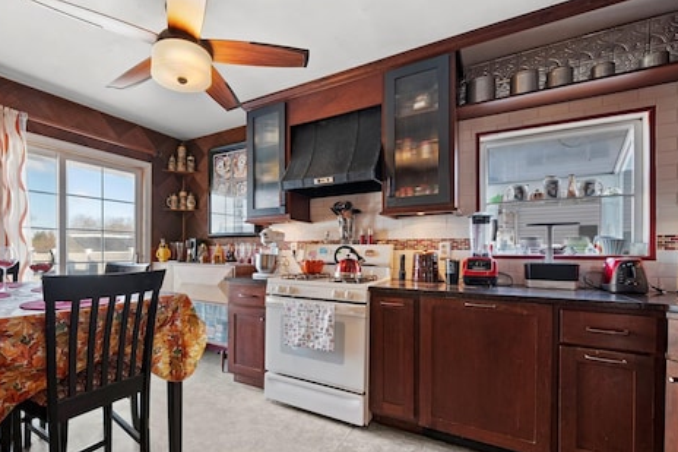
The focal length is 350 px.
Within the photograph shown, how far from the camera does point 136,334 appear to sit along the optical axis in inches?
51.2

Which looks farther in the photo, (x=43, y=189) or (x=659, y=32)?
(x=43, y=189)

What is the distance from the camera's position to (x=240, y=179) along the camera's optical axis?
390 centimetres

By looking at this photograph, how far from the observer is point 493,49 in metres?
2.67

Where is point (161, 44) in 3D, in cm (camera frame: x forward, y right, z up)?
(160, -84, 85)

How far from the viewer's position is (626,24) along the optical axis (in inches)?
97.1

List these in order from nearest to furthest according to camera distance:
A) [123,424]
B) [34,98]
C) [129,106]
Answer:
[123,424] → [34,98] → [129,106]

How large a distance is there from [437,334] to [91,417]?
234cm

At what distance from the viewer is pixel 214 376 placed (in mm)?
2998

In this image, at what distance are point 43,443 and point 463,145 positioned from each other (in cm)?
340

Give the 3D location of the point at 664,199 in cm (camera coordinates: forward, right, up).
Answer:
(236, 184, 13)

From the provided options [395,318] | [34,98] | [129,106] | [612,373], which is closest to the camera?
[612,373]

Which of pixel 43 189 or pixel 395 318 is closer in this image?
pixel 395 318

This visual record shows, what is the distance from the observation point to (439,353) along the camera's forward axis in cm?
215

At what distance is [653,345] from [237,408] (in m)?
2.35

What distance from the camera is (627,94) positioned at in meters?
2.49

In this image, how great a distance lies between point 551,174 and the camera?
2649 millimetres

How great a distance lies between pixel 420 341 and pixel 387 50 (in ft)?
6.58

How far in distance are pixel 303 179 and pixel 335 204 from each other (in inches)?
17.8

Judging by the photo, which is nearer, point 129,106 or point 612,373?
point 612,373

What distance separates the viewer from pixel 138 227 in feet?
12.3

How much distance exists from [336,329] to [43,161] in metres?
3.05

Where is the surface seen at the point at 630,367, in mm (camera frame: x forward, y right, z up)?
(1808, 1324, -669)
